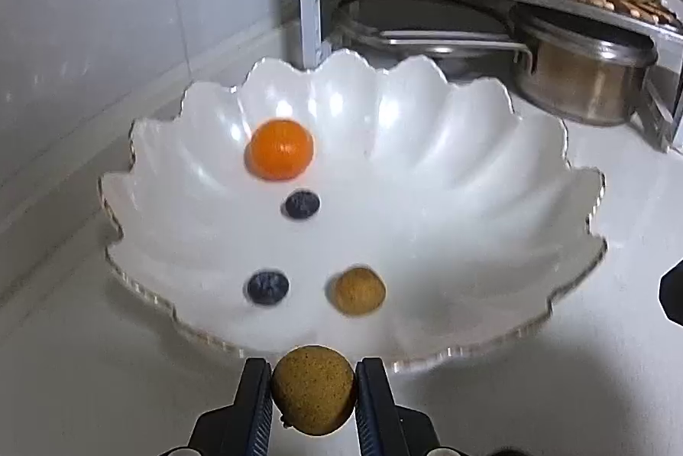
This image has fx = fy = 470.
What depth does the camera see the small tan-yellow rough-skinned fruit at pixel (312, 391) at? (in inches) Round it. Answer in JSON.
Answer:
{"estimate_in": 4}
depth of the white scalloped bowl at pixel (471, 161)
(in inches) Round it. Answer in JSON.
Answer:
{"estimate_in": 13}
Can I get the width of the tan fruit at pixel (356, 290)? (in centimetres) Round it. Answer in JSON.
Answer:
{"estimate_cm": 3}
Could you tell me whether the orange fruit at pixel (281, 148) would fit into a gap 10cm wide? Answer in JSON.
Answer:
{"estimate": true}
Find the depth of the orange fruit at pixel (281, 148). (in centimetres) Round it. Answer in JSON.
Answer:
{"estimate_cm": 31}
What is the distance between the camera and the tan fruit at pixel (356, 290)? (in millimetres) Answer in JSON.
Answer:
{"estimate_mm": 235}
